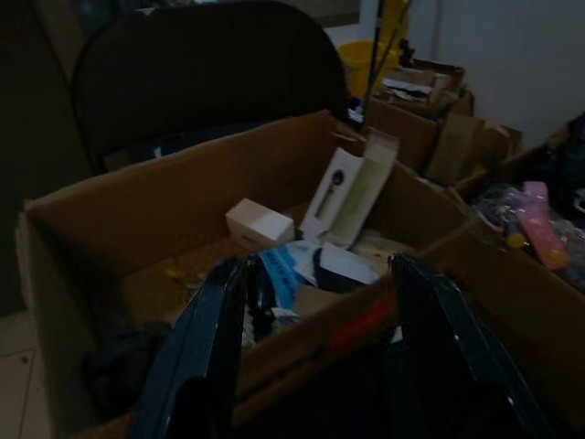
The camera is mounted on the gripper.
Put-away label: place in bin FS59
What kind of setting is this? A dim, cluttered indoor room.
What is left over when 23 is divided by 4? Dividing 23 by 4 leaves a remainder of 3.
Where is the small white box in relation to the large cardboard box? The small white box is inside the large cardboard box.
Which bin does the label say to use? The label says to use bin FS59.
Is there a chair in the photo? Yes, a dark one.
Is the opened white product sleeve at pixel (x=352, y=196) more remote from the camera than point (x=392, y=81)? No
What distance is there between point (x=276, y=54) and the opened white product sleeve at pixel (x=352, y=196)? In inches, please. Roughly 9.7 inches
